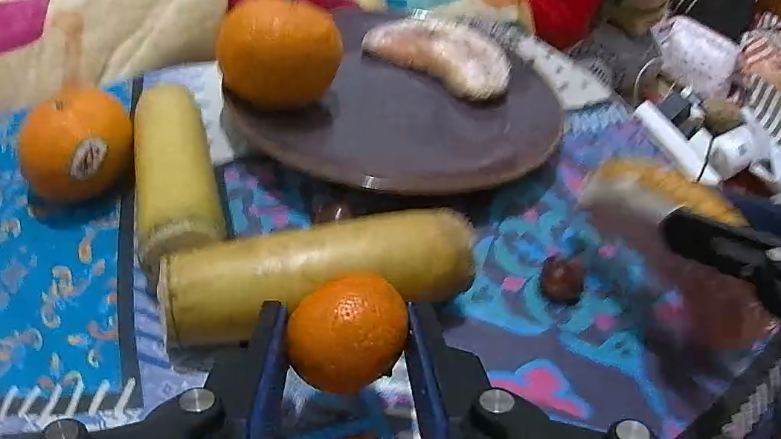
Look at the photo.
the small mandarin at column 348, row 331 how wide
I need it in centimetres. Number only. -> 3.3
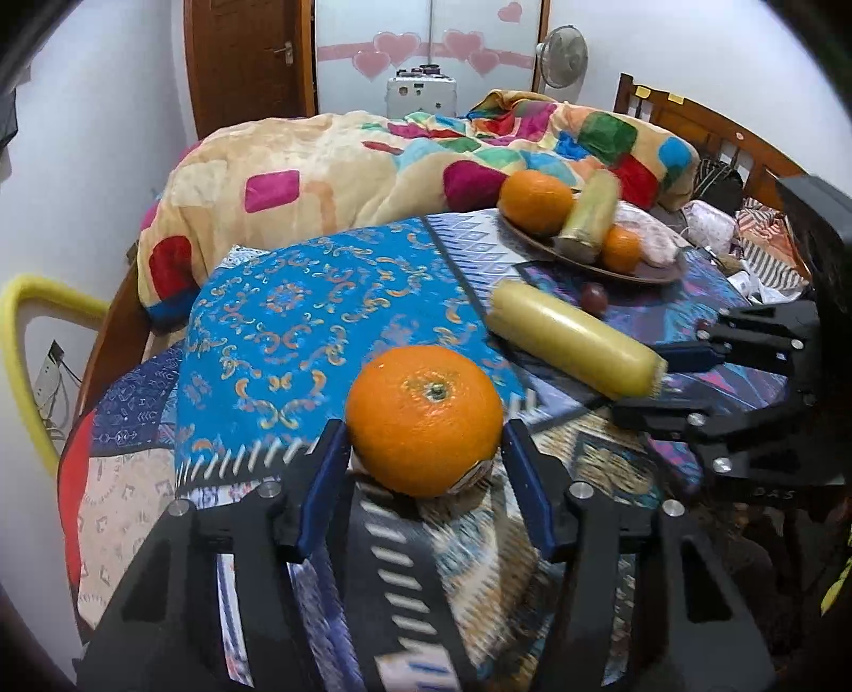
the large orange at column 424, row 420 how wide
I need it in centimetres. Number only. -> 5.6
